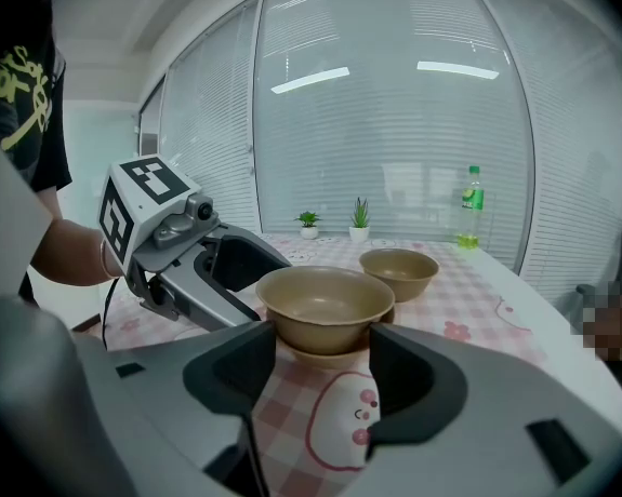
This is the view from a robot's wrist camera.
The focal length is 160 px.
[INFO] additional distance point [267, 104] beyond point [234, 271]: 35.3 cm
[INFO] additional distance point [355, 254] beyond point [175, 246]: 28.4 cm
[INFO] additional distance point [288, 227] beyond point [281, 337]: 58.6 cm
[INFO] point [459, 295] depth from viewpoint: 19.4 cm
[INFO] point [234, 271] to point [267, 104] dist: 73.5 cm
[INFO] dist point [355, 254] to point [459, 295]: 25.0 cm
